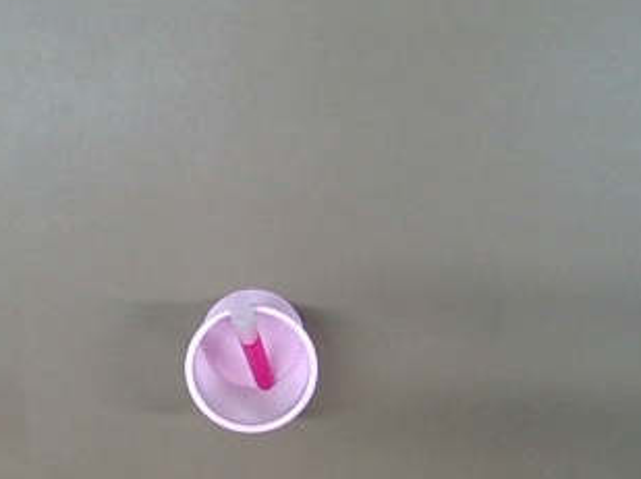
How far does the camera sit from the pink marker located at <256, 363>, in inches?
23.3 in
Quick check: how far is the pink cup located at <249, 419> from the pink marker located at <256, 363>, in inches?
2.0 in
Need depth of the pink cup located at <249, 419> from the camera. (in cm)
55.6 cm
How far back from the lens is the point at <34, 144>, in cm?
61.1 cm
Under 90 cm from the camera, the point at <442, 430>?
Yes
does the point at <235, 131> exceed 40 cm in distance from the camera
Yes
